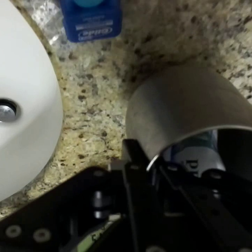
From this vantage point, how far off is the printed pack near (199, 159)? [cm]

15.9 cm

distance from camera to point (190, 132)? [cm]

13.9 cm

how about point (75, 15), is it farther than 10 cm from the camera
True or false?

true

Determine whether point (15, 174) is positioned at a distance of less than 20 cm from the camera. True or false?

false

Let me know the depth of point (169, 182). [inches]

4.7 in

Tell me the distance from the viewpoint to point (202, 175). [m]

0.130 m

